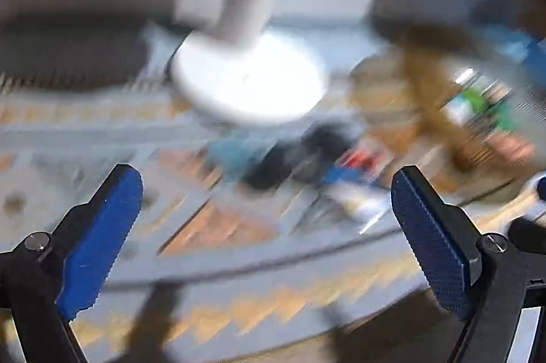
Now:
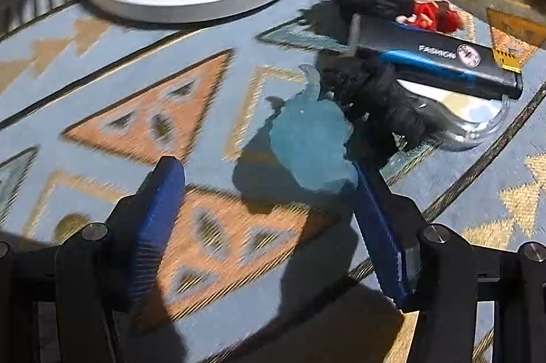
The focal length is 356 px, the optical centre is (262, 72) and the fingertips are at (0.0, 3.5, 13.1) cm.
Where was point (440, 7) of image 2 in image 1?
[372, 154]
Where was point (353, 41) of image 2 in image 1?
[314, 155]
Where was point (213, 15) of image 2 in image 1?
[247, 121]
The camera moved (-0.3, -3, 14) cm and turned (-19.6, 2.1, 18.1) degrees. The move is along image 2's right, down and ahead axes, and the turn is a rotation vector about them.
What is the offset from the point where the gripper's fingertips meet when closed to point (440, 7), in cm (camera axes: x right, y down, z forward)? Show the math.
Same point in image 1: (372, 154)
Lens distortion: too large to triangulate
Depth ≈ 16.0 cm
Right of the camera ≈ 8.9 cm
Down from the camera ≈ -3.2 cm
From the fingertips = (right, down, depth) − fingertips = (8.9, -3.2, 16.0) − (0.0, 3.5, 13.1) = (8.9, -6.7, 2.9) cm
If I closed now, would that point be between the fingertips? no
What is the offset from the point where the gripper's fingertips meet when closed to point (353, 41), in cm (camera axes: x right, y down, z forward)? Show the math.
Same point in image 1: (314, 155)
Lens distortion: small
Without the rotation = (314, 155) rotated by (19.6, -2.1, -18.1) degrees = (304, 16)
Shift in x = 304 − 353 = -49 px
Pixels from centre = 304 − 262 = 42 px
Depth = (focal length × move right − pixels from centre × move ahead) / shift = (356 × (-0.3) − 42 × 14) / (-49) = (-106.8 − 588) / (-49) = -694.8 / (-49) = 14.2 cm
Right of the camera = (x − centre x) × depth / focal length = (353 − 262) × 14.2 / 356 = 3.6 cm
Down from the camera = (y − centre y) × depth / focal length = (41 − 72) × 14.2 / 356 = -1.2 cm
From the fingertips = (right, down, depth) − fingertips = (3.6, -1.2, 14.2) − (0.0, 3.5, 13.1) = (3.6, -4.7, 1.1) cm
If I closed now, would that point be between the fingertips? no
